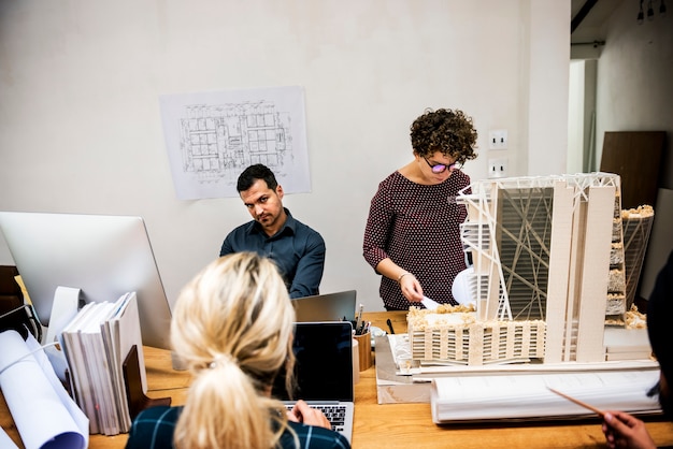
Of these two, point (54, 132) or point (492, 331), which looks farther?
point (54, 132)

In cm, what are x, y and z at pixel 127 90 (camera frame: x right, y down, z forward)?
(-120, -77, 288)

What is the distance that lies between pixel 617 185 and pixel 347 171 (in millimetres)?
1781

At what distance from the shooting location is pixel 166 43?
110 inches

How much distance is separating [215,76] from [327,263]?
4.16 feet

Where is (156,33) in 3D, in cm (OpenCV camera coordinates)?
(-100, -106, 279)

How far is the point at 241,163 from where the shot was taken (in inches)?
115

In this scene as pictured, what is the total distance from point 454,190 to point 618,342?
0.99 metres

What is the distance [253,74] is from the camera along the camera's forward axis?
283 cm

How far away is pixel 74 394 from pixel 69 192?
2025 millimetres

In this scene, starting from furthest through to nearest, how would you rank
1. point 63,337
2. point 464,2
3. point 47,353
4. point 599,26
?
point 599,26 > point 464,2 > point 47,353 > point 63,337

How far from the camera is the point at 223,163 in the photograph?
294cm

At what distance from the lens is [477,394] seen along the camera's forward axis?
1215mm

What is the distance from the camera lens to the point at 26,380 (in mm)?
1368

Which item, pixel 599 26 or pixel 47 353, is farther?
pixel 599 26

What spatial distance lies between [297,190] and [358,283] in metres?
0.68

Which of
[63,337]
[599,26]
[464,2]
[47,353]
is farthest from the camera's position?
[599,26]

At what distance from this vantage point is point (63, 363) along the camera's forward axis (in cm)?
152

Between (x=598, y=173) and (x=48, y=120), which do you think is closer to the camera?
(x=598, y=173)

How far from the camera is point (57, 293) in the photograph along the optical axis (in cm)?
153

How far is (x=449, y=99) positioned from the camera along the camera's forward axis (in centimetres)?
283

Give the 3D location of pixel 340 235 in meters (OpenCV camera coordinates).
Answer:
(0.02, 0.07, 3.02)

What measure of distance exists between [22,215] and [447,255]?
5.20 ft
